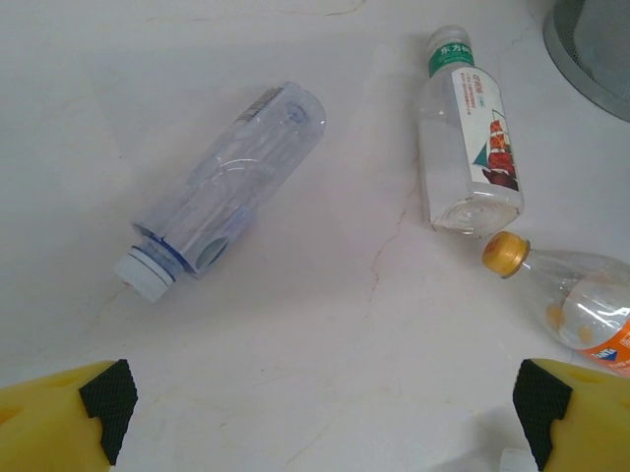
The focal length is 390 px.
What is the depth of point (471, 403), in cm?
26.3
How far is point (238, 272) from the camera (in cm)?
27.2
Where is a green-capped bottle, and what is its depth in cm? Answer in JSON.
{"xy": [468, 138], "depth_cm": 27.6}
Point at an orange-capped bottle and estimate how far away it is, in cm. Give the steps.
Pixel: (576, 310)
Opposite edges: (547, 330), (589, 252)
Span in pixels = √((589 - 547)² + (330 - 252)²) = 89 px
Real span ≈ 6.4 cm
Distance from the camera = focal length · real span / span in pixels = 390 · 6.4 / 89 = 28.0 cm
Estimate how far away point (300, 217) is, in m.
0.30
